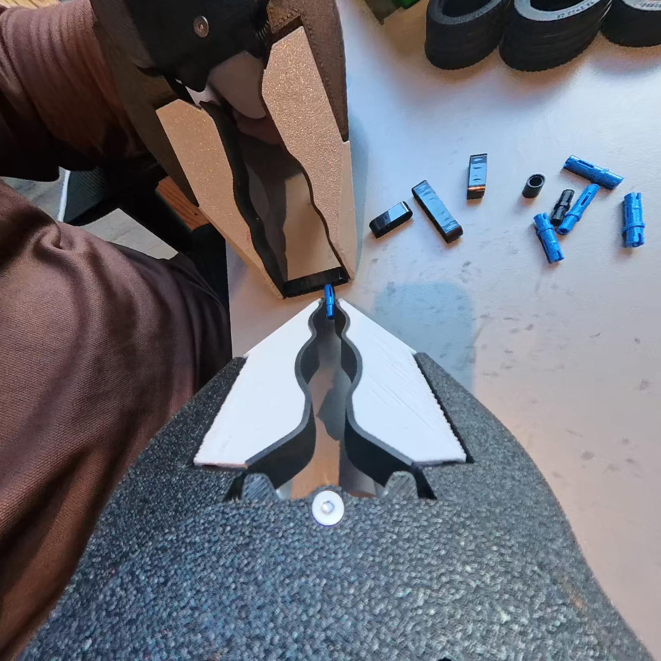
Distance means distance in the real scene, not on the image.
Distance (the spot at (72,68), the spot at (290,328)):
0.29 meters
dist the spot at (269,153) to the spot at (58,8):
0.19 meters
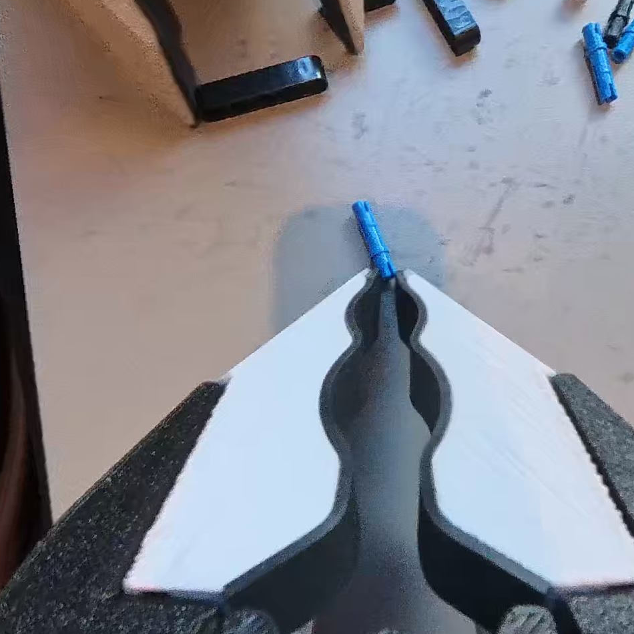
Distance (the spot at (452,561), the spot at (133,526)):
0.04 meters
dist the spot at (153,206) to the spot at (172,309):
0.03 meters
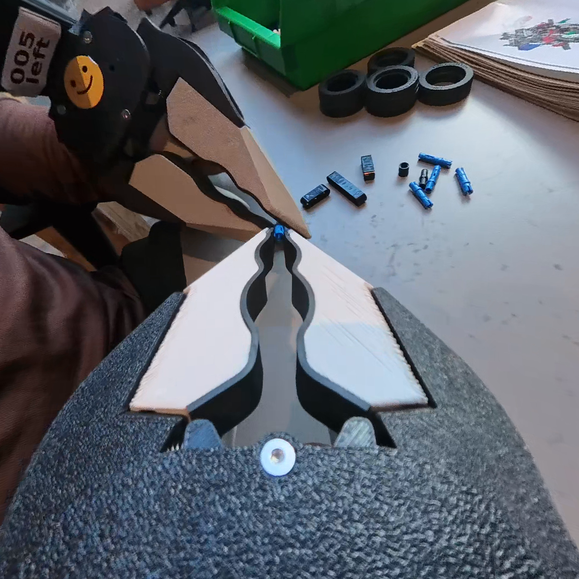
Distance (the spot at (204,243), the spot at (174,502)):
0.21 meters
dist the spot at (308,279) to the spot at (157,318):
0.05 meters
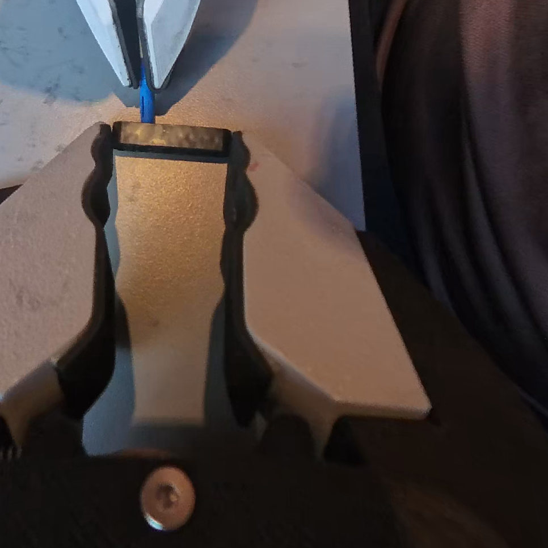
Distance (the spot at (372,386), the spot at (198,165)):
0.10 meters
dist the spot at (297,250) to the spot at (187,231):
0.06 meters
